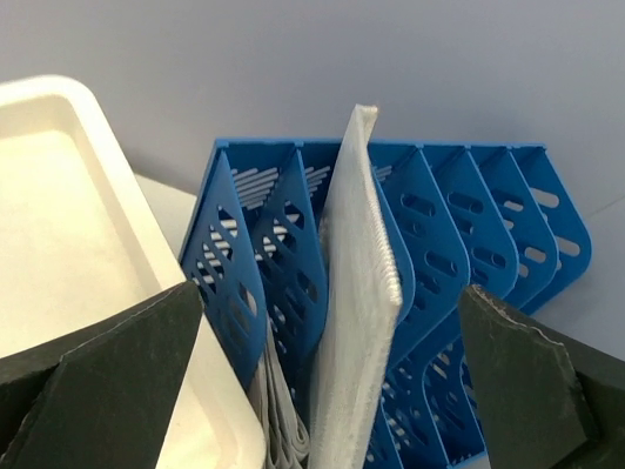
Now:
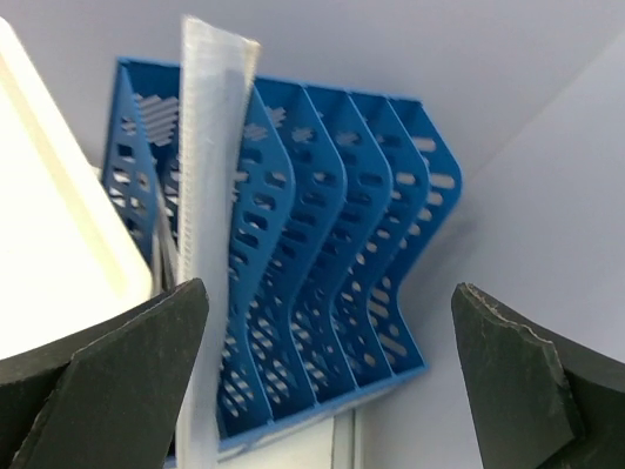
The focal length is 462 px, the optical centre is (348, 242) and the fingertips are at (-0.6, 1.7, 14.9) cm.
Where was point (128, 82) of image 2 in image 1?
[226, 162]
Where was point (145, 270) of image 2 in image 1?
[255, 424]
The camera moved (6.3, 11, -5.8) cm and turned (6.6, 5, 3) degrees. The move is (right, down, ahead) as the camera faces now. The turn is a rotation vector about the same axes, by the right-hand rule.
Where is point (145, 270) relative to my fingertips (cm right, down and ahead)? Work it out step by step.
In image 1: (255, 424)
Lens distortion: small
Without the rotation = (255, 424) rotated by (-6.6, -5, -3) degrees = (218, 500)
Disparity in y = 500 - 270 = 230 px
Pixels from centre = 500 - 242 = 258 px
Depth = (focal length · move down - pixels from centre · move ahead) / disparity = (462 · 11 - 258 · (-5.8)) / 230 = (5082 - (-1496.4)) / 230 = 6578.4 / 230 = 28.6 cm
Right of the camera = (x - centre x) · depth / focal length = (145 - 348) · 28.6 / 462 = -12.6 cm
Down from the camera = (y - centre y) · depth / focal length = (270 - 242) · 28.6 / 462 = 1.7 cm
Offset = (right, down, depth) - fingertips = (-12.6, 1.7, 28.6) - (-0.6, 1.7, 14.9) = (-12.0, 0.0, 13.7) cm
Would the fingertips close on that exact spot? no
